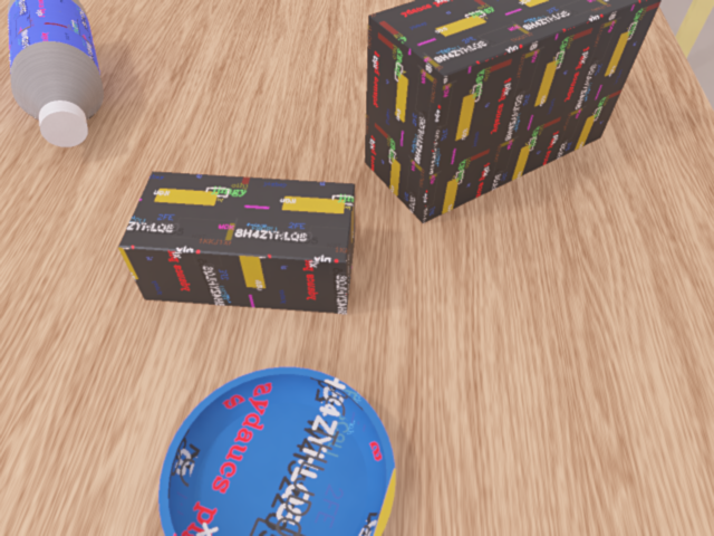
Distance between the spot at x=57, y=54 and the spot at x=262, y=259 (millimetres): 244 mm
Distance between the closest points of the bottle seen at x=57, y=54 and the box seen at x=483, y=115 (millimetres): 199 mm
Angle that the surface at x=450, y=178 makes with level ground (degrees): 90 deg
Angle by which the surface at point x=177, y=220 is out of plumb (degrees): 90 deg
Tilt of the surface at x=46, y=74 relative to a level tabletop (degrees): 29 deg
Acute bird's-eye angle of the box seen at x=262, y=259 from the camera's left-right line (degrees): 5 deg
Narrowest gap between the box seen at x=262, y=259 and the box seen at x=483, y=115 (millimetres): 46 mm
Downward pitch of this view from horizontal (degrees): 52 deg
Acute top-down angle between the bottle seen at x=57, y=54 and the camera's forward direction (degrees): 23 deg
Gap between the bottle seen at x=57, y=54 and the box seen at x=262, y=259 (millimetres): 97 mm
